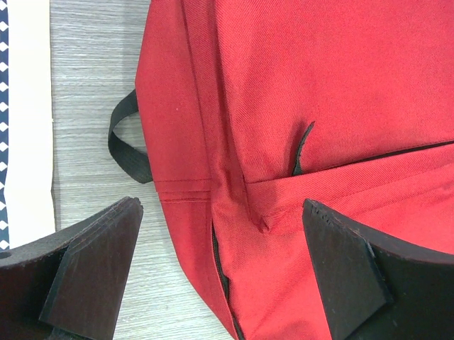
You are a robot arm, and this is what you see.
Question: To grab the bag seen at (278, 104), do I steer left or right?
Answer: Right.

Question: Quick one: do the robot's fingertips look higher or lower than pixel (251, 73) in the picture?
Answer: Lower.

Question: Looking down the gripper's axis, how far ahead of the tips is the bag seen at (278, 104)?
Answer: 0.083 m.

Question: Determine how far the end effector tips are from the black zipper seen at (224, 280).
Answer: 0.110 m.

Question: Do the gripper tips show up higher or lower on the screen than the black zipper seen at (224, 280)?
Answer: Higher.

